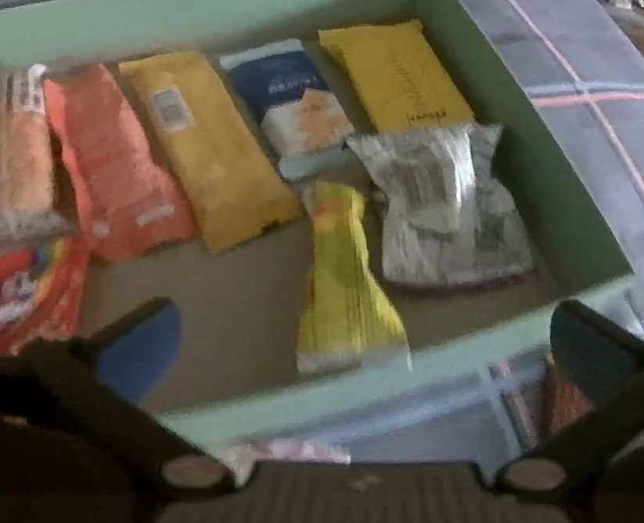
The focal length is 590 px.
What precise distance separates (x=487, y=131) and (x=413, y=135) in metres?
0.044

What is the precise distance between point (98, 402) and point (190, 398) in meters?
0.175

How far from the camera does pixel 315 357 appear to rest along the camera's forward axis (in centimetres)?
21.0

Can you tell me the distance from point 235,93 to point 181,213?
3.62 inches

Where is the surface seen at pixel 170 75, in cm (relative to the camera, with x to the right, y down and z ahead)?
(-8.9, -10.5, 31.6)

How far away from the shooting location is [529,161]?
11.71 inches

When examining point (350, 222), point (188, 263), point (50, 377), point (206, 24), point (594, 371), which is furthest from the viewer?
point (206, 24)

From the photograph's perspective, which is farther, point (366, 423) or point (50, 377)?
point (366, 423)

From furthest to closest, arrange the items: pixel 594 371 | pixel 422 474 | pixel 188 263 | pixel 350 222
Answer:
1. pixel 188 263
2. pixel 350 222
3. pixel 594 371
4. pixel 422 474

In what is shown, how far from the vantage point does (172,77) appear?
31.5 centimetres

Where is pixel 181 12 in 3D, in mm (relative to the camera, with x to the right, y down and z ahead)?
(-87, -146, 319)

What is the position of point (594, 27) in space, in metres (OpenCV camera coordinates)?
(0.242, -0.201, 0.444)

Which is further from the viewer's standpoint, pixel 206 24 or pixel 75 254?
pixel 206 24

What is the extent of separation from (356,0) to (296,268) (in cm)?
18.5

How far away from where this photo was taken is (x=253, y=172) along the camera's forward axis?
297 mm

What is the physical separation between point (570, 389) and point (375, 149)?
0.509 ft

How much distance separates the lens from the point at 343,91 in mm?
339

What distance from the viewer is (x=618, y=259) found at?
246 millimetres

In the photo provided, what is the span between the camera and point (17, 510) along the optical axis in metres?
0.055

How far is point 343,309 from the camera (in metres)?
0.219

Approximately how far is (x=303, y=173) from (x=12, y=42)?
0.633 feet

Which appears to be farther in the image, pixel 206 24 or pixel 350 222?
pixel 206 24

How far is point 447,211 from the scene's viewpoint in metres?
0.277
